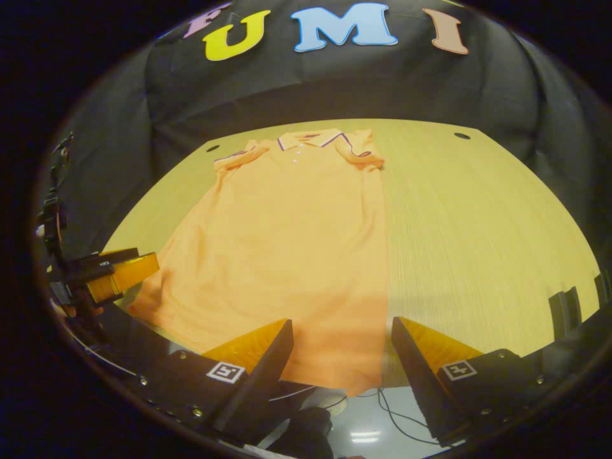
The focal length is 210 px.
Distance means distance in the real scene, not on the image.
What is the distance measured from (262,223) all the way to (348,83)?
2.090ft

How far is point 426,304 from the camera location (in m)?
0.152

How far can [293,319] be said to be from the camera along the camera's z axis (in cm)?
16.9

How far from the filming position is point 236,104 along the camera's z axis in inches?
25.41

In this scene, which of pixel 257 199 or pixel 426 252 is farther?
pixel 257 199

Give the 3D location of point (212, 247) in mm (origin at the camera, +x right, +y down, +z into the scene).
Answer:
(-129, 27, 258)

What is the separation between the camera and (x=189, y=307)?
0.193 metres

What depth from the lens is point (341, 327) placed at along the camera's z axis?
156 mm

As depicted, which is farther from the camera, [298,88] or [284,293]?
[298,88]

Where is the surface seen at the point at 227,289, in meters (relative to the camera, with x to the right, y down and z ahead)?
(-0.089, 0.073, 0.205)

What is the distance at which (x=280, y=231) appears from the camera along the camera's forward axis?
25.9 centimetres

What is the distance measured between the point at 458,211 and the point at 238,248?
0.302 meters

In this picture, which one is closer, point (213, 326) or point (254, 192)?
point (213, 326)

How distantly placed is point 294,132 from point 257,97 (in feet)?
1.017

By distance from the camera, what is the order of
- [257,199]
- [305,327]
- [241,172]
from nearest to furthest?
[305,327] → [257,199] → [241,172]

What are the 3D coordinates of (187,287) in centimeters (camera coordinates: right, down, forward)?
(-15.1, 7.8, 21.3)

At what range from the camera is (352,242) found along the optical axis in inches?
8.77

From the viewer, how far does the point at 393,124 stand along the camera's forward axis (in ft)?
1.732

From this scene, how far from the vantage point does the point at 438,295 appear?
154 mm

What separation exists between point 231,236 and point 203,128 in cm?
81.5

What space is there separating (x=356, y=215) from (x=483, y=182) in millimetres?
271

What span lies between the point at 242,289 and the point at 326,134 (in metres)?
0.467

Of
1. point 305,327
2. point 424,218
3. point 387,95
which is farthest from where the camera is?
point 387,95
